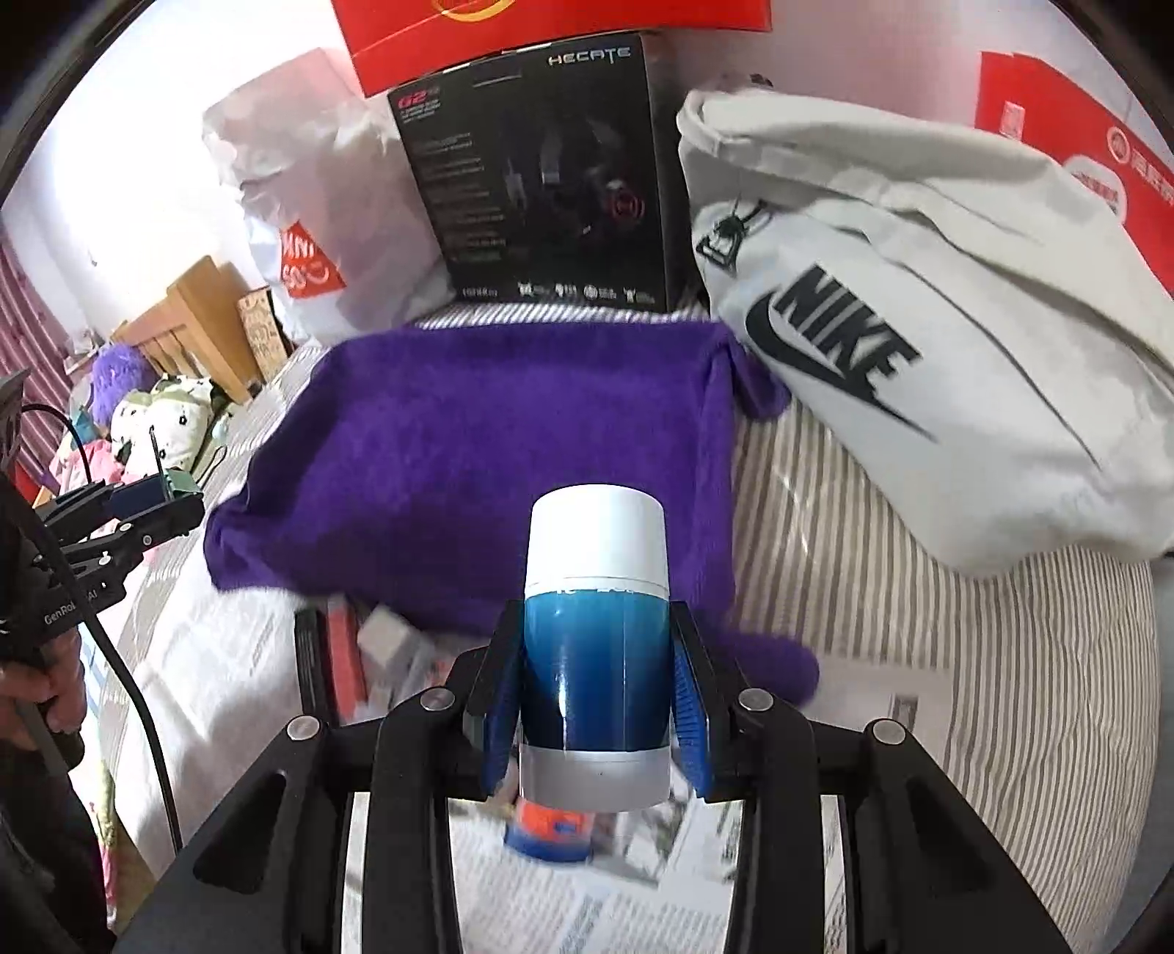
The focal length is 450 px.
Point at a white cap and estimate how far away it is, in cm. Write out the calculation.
Location: (593, 534)
Edge pixels: (529, 540), (665, 542)
Size in pixels = sqrt((665 - 529)^2 + (542 - 540)^2) = 136 px
Real size ≈ 3.3 cm
Depth = focal length * real size / size in pixels = 450 * 3.3 / 136 = 10.9 cm
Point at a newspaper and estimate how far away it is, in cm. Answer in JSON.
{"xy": [682, 856], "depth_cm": 14.6}
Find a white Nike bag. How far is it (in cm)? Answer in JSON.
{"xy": [963, 312], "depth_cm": 13.4}
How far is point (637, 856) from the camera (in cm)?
14.9
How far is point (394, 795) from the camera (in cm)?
5.0
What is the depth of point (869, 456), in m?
0.22
